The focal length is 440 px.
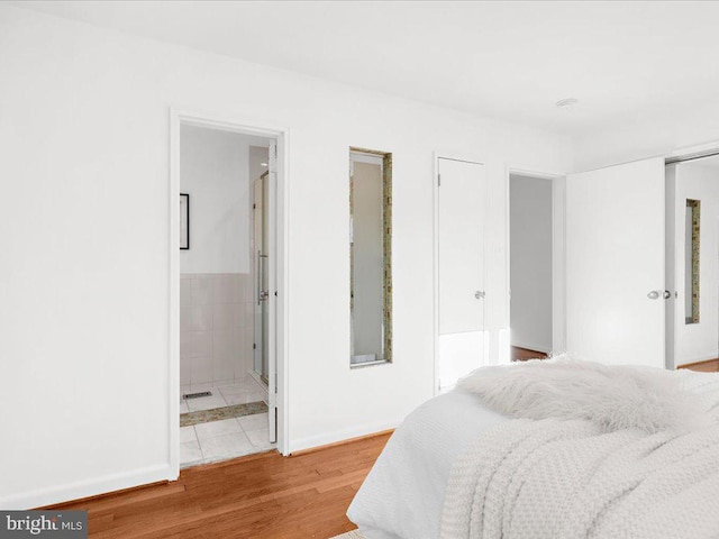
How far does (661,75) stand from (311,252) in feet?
8.67

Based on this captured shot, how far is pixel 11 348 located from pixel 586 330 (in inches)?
170

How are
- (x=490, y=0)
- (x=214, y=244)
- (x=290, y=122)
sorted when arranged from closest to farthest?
(x=490, y=0)
(x=290, y=122)
(x=214, y=244)

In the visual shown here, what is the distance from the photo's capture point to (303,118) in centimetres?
298

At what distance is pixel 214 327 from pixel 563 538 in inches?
155

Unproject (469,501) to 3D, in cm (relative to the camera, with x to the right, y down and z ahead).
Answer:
(30, 63, 119)

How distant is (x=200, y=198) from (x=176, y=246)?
6.34 ft

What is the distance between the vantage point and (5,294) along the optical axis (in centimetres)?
219

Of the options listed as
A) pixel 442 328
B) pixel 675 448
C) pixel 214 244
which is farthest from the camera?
pixel 214 244

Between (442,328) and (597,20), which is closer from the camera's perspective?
(597,20)

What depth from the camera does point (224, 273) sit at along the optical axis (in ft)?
14.7

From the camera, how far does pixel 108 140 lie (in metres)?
2.41

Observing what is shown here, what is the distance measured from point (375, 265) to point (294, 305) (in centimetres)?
73

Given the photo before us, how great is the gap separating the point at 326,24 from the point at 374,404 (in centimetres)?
253

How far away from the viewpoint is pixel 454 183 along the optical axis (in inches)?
142

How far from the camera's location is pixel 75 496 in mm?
2316

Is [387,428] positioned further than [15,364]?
Yes

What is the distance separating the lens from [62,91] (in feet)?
7.56

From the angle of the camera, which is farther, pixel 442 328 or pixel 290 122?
pixel 442 328

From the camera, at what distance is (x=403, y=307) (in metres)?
3.38

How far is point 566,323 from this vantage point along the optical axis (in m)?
4.29

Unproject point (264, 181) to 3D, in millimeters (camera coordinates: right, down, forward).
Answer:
(-906, -842, 4180)

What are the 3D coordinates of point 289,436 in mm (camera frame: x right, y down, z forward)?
(-468, 1111, 2916)
